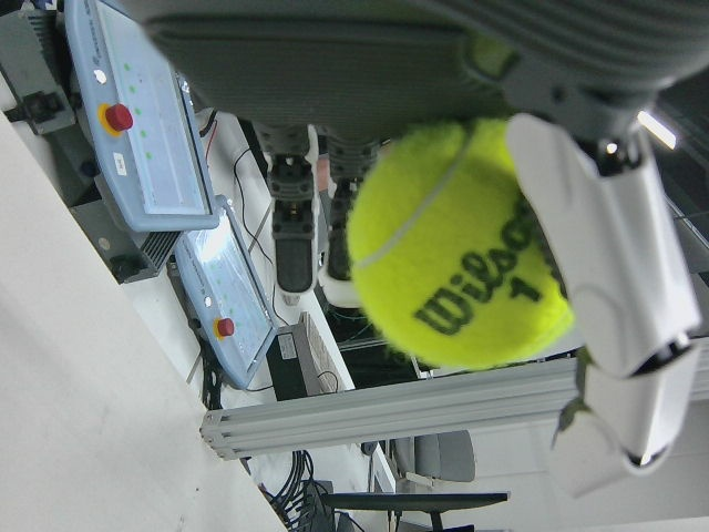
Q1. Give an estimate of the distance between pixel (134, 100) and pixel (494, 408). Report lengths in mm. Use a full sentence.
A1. In the real scene, pixel (134, 100) and pixel (494, 408) are separated by 526 mm, point to point.

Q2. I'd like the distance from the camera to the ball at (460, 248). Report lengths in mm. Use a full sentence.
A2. The ball at (460, 248) is at a depth of 98 mm.

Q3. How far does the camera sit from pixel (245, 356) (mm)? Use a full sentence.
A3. The distance between the lens and pixel (245, 356) is 840 mm.

